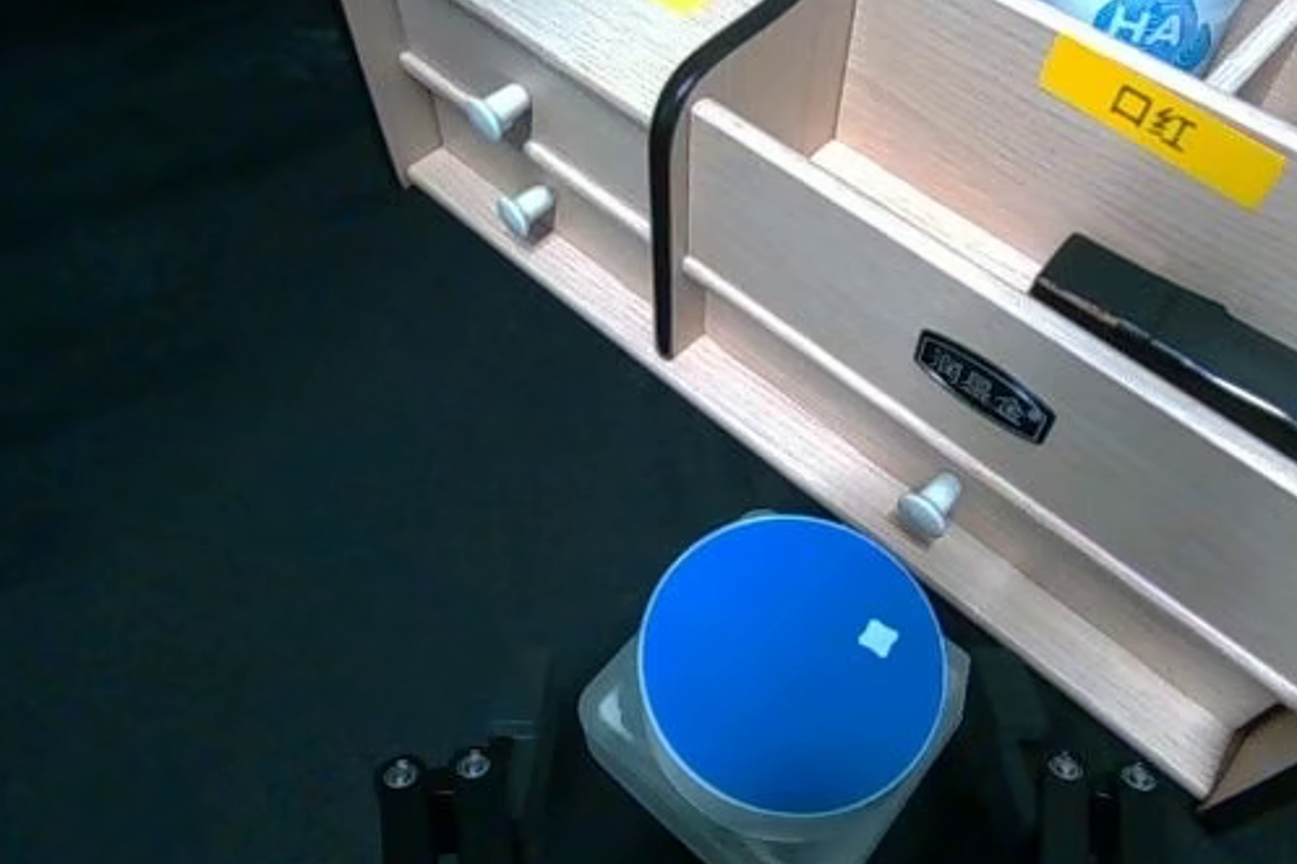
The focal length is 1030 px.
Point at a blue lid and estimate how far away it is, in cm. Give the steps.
Location: (792, 651)
Edge pixels: (641, 654), (946, 677)
Apparent size = √((946 - 641)² + (677 - 654)²) = 306 px
Actual size ≈ 5.2 cm
Distance = focal length · actual size / apparent size = 1030 · 5.2 / 306 = 17.5 cm
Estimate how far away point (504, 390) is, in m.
0.274
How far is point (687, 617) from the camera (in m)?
0.182
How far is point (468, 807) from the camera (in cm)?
13.0
